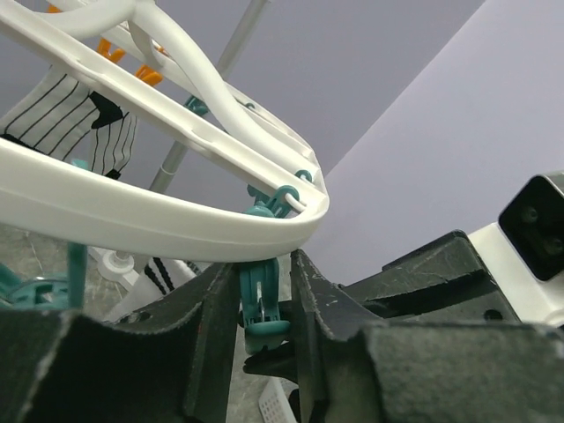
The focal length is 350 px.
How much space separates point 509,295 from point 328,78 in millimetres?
689

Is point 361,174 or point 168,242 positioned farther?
point 361,174

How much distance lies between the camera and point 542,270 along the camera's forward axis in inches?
6.44

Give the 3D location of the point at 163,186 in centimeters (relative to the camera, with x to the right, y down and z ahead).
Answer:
(-18.0, -4.2, 53.0)

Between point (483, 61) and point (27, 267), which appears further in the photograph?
point (483, 61)

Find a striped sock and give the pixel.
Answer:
[71,119]

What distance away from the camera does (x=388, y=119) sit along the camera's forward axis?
2.999 ft

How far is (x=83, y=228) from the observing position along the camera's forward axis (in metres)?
0.09

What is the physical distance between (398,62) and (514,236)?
756 mm

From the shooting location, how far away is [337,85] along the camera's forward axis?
2.583 feet

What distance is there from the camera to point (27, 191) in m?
0.08

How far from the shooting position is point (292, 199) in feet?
0.53

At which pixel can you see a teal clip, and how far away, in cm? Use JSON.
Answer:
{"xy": [263, 304], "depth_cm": 14.1}

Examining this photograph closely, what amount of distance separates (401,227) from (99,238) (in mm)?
834

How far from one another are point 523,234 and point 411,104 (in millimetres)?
786

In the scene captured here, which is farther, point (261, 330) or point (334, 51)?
point (334, 51)

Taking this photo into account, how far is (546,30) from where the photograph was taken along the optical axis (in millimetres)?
693

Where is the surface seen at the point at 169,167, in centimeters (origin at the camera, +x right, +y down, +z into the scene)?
(-16.6, -6.8, 51.4)

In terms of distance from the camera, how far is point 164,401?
0.197 feet
